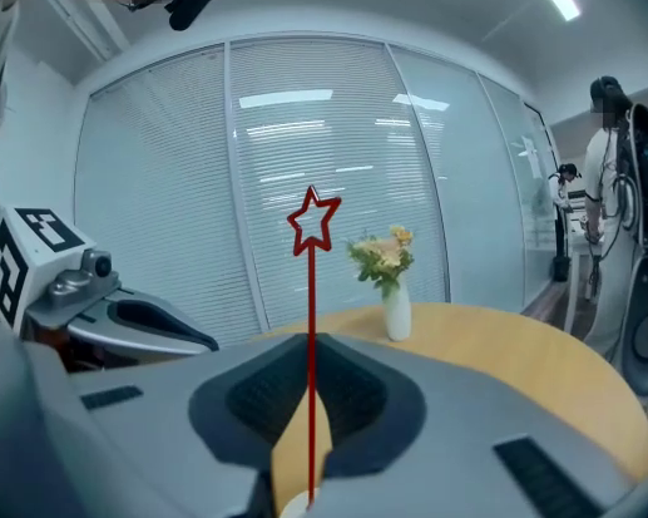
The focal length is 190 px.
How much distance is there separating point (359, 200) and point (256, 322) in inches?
30.23

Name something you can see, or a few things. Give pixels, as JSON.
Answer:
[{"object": "red star stick", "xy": [311, 334]}, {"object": "white cup", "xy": [295, 514]}]

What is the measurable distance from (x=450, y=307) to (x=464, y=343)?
0.220 metres

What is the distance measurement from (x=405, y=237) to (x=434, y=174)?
80.6cm

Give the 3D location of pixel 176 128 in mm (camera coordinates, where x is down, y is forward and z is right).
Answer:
(-646, 653, -736)

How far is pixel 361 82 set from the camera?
2.736 feet

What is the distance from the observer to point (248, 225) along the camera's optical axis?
790mm

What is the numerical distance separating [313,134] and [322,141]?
54mm

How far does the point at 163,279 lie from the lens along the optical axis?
2.367 ft

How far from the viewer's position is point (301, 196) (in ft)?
2.732

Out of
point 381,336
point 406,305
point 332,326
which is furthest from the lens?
point 332,326

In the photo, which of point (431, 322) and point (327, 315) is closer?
point (431, 322)

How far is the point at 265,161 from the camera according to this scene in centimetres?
77.9

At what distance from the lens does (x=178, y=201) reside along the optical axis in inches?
27.72

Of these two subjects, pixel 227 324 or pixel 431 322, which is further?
pixel 227 324

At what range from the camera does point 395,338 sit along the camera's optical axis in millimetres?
516

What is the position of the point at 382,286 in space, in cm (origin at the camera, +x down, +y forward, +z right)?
(7.1, 47.5, 15.0)

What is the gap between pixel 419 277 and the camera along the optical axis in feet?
3.334
